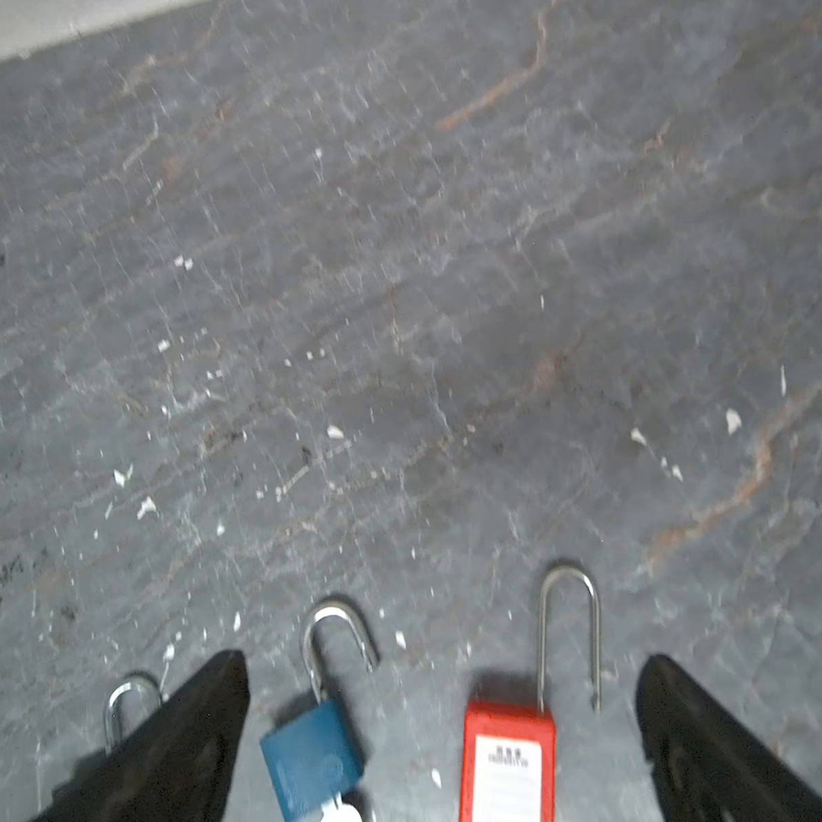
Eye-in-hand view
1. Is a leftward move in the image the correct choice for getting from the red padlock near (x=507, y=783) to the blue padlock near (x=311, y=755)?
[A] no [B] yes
[B]
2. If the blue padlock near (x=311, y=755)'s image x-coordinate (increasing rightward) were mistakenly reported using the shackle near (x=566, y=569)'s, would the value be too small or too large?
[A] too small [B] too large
[B]
